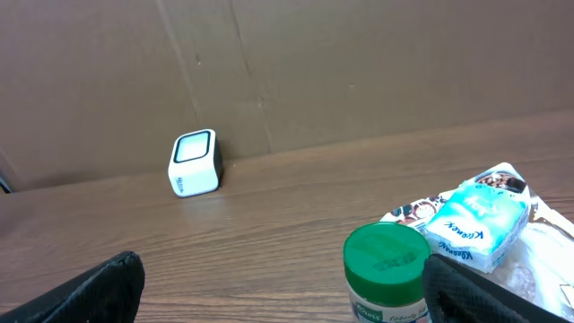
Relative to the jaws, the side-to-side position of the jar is 76 millimetres right.
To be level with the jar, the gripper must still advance 101 millimetres.
